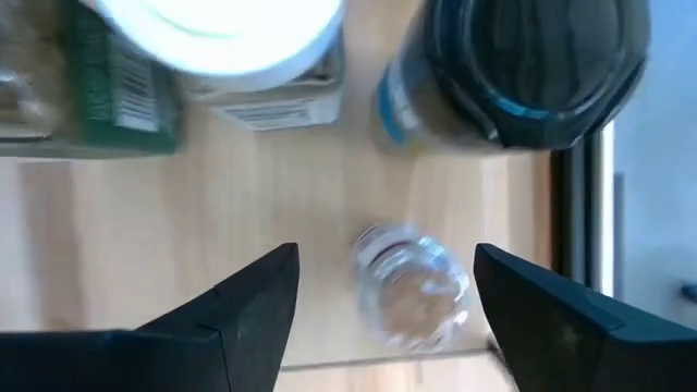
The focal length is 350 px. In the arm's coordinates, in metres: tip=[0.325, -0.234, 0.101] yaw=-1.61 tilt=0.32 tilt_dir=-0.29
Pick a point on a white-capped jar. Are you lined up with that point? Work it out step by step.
White-capped jar: at (234, 49)
Where the gripper would land: (365, 227)
Error right in the picture ≈ -0.035 m
Error up in the picture ≈ 0.046 m
Picture right, in the arm's axes = (cos(yaw), sin(yaw)) = (cos(-1.61), sin(-1.61)) = (-0.039, -0.999)
Picture up, in the arm's axes = (-sin(yaw), cos(yaw)) = (0.999, -0.039)
Move = error right * picture right + error up * picture up = -0.035 * (-0.039, -0.999) + 0.046 * (0.999, -0.039) = (0.047, 0.033) m
Goal = tip + move = (0.325, -0.234) + (0.047, 0.033) = (0.372, -0.201) m
Length of the move = sqrt(0.047^2 + 0.033^2) = 0.057 m
Lined up (within 0.02 m)? 0.057 >= 0.02, so no
